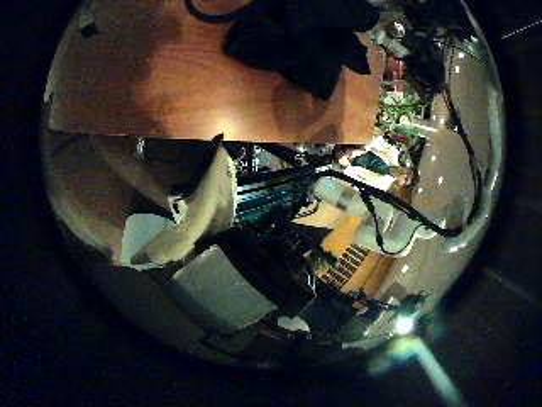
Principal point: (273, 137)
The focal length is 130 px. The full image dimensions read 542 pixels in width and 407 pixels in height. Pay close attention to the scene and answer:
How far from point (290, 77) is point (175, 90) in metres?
0.20

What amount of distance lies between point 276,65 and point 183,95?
0.16m

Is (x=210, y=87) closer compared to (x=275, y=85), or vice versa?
(x=210, y=87)

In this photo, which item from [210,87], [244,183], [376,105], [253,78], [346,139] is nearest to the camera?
[210,87]

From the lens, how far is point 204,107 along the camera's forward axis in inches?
6.66

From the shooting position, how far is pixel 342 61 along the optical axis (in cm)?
28.8

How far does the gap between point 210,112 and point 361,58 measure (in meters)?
0.39

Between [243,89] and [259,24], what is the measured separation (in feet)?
0.37

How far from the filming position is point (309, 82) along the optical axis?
0.866ft

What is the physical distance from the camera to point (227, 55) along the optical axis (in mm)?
167

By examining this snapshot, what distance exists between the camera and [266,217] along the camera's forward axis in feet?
1.26

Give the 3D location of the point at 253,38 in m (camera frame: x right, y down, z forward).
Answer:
(-0.031, -0.155, 0.168)

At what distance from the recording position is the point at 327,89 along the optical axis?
30.6 centimetres

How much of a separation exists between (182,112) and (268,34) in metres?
0.18

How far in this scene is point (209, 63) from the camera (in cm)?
15.6

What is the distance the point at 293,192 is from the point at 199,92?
41.9cm

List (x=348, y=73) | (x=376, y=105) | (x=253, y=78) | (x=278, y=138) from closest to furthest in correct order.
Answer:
(x=253, y=78)
(x=278, y=138)
(x=348, y=73)
(x=376, y=105)

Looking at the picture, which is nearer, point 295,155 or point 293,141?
point 293,141

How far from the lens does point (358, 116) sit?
510 mm

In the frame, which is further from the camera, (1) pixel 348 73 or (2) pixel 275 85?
(1) pixel 348 73

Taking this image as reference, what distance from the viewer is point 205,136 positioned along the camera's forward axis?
0.591 ft

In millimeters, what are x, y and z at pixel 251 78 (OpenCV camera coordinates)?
(-36, -97, 201)

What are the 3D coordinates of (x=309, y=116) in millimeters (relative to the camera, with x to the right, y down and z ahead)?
(88, -52, 306)
